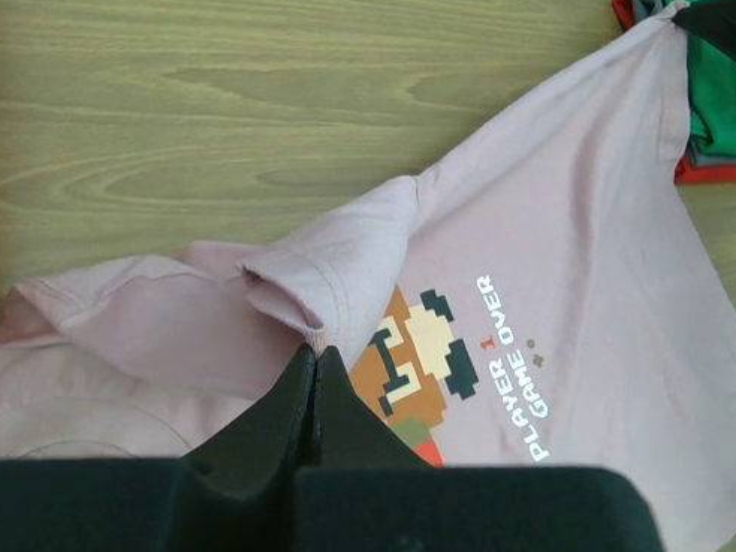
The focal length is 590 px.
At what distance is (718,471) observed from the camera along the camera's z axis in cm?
53.0

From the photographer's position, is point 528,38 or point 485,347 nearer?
point 485,347

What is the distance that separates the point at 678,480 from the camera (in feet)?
1.653

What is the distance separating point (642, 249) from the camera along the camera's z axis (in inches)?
22.04

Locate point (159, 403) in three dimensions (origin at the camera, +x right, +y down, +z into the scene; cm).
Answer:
(-11.7, 7.1, 32.2)

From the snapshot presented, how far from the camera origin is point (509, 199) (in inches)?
19.38

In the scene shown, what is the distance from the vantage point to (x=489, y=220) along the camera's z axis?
0.476 meters

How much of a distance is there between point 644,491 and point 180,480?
0.530m

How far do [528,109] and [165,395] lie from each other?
0.361 meters

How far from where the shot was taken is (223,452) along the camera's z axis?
0.263 feet

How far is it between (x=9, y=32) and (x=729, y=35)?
22.38 inches

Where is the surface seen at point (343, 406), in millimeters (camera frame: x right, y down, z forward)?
(-4, 22, 100)

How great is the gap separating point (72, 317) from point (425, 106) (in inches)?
12.28

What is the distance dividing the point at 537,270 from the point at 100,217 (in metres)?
0.334

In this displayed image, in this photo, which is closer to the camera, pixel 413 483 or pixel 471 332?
pixel 413 483

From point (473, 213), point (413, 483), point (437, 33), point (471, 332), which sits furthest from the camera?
point (437, 33)

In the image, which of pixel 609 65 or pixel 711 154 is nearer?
pixel 609 65

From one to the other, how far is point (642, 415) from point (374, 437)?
48.5 centimetres

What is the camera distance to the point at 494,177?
19.04 inches

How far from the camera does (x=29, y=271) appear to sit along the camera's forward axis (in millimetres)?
308

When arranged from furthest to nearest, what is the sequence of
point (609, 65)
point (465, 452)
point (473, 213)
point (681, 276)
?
point (681, 276), point (609, 65), point (473, 213), point (465, 452)

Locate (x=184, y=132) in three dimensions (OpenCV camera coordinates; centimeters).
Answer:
(-11.8, -9.2, 37.1)

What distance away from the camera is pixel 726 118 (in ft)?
1.907
